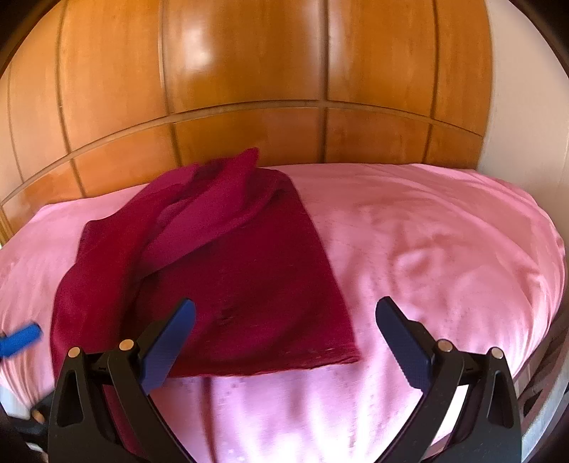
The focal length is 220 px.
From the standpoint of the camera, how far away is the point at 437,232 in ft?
1.009

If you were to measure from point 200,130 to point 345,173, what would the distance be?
35.3 centimetres

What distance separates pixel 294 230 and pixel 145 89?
1.541 ft

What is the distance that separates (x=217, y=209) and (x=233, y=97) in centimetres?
31.1

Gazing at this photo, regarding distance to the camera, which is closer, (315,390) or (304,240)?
(315,390)

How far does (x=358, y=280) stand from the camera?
23.9cm

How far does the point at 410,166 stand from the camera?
561mm

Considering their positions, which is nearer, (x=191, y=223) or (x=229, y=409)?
(x=229, y=409)

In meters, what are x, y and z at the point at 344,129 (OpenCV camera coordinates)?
(0.158, -0.276, 0.499)

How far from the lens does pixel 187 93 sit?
0.379m

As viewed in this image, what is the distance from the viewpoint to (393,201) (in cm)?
37.1

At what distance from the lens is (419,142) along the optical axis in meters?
0.546

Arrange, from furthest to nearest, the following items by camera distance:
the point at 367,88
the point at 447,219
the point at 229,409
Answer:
1. the point at 367,88
2. the point at 447,219
3. the point at 229,409

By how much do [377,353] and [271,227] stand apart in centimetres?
19.0

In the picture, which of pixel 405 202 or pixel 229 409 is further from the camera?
pixel 405 202

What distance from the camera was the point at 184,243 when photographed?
0.782ft

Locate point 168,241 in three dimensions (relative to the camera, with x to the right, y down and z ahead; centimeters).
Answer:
(-13.2, 0.4, 23.1)

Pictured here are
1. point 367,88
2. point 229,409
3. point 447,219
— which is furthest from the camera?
point 367,88

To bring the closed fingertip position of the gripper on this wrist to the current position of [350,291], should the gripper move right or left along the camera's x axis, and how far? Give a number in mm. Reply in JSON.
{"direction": "right", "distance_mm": 73}

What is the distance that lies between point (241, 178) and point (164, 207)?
121 millimetres

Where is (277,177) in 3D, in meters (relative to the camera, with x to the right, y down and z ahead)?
(-0.009, -0.107, 0.378)

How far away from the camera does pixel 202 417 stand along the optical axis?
11.8 cm

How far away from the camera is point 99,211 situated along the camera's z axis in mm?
423

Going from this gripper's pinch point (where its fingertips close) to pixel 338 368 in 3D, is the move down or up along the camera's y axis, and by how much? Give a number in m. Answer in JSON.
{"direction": "down", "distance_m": 0.070}

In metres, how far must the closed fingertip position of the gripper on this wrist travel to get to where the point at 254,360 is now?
0.059

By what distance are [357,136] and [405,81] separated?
0.236m

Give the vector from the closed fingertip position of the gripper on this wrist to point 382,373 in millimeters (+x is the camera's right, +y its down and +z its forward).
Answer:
(84, 79, 19)
